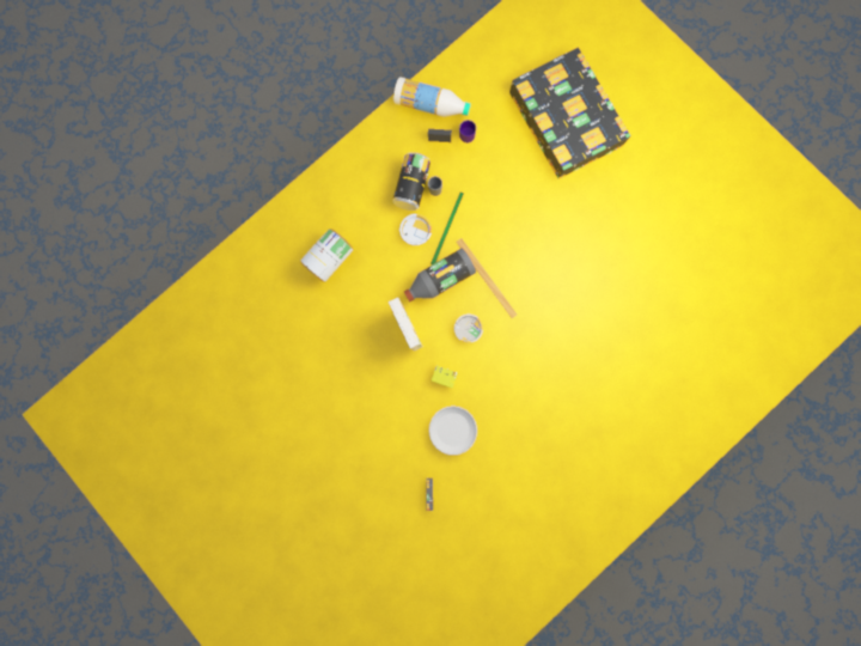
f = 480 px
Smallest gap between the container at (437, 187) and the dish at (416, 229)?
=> 5.9 centimetres
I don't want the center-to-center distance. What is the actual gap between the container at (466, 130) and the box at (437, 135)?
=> 1.9 centimetres
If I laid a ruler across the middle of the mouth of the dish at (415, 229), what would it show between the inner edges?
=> 6.8 centimetres
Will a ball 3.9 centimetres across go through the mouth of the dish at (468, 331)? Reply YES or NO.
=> YES
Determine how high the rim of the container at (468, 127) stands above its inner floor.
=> 3.3 centimetres
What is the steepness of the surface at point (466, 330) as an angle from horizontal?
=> 1 deg
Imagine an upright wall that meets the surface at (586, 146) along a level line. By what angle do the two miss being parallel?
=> 90 deg
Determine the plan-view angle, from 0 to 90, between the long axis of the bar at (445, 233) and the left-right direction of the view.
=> 68 deg
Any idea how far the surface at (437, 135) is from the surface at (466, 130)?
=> 8.3 centimetres
